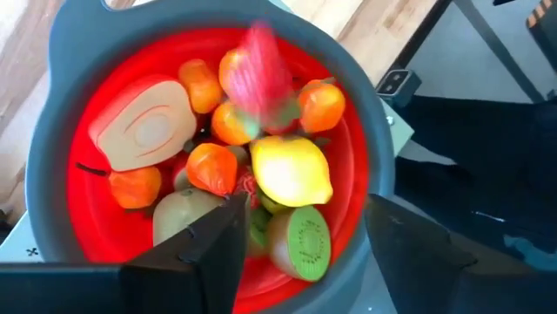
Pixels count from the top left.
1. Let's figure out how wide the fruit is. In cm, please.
About 4.6 cm across.
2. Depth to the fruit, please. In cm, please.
Looks like 16.6 cm.
